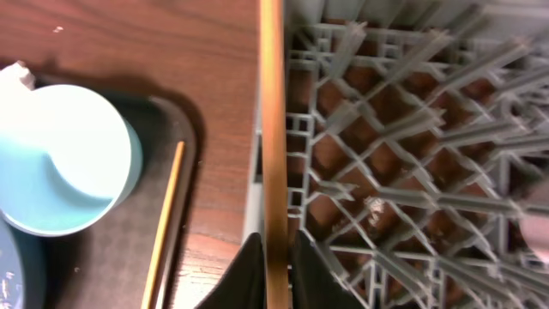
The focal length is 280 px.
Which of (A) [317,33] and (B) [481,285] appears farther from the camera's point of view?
(A) [317,33]

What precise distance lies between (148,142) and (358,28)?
20.9 centimetres

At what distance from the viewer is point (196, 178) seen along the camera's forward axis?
0.27 metres

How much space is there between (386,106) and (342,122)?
0.08 m

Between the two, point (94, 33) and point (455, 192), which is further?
point (94, 33)

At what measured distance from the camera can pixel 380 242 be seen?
0.821ft

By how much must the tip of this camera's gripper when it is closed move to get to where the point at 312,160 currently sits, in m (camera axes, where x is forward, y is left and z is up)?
(0.161, -0.038, 0.029)

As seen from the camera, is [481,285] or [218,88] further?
[218,88]

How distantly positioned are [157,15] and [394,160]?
274mm

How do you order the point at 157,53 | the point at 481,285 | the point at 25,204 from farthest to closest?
the point at 157,53
the point at 25,204
the point at 481,285

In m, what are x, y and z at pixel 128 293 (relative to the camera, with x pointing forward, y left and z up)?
(0.256, 0.134, -0.131)

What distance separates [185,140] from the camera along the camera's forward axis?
0.876 feet

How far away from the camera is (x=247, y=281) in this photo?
0.07 metres

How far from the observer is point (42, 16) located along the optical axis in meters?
0.28

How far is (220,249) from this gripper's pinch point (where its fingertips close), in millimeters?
181

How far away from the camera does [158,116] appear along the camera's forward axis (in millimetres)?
270

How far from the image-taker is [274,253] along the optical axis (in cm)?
8.4

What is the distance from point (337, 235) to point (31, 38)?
14.23 inches

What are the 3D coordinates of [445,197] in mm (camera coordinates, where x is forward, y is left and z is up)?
(235, -147, -38)

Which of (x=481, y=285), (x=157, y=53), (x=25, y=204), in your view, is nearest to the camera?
(x=481, y=285)

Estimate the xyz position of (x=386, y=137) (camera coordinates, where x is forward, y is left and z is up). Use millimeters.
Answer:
(246, -101, 14)

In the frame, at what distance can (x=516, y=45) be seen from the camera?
17.6 cm

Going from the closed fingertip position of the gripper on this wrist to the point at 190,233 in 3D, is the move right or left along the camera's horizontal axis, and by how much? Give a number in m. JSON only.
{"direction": "left", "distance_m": 0.077}

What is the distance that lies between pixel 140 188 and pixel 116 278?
3.39 inches

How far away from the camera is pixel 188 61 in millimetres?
278

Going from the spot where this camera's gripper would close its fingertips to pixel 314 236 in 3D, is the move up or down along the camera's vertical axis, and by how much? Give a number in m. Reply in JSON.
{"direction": "down", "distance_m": 0.040}

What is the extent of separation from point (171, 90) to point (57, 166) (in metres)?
0.13
